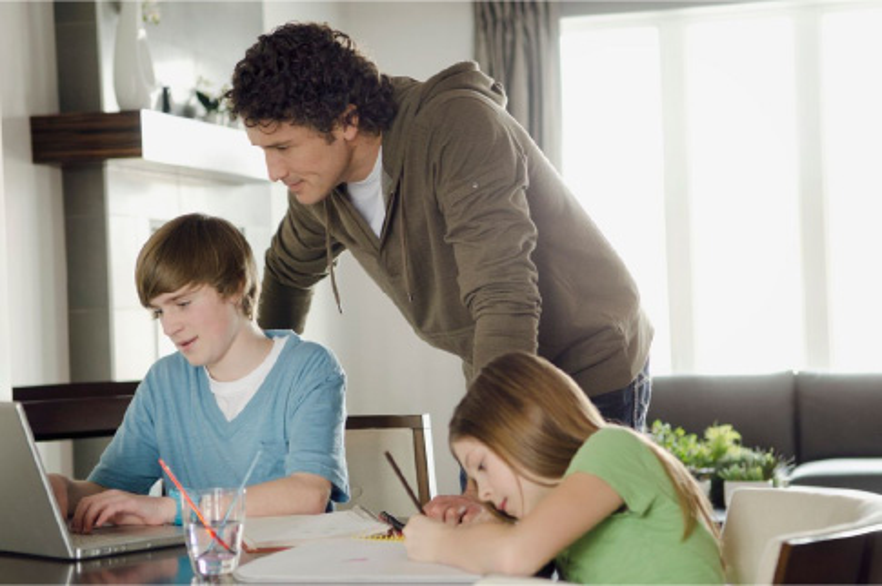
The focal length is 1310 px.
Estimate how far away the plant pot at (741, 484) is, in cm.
442.2
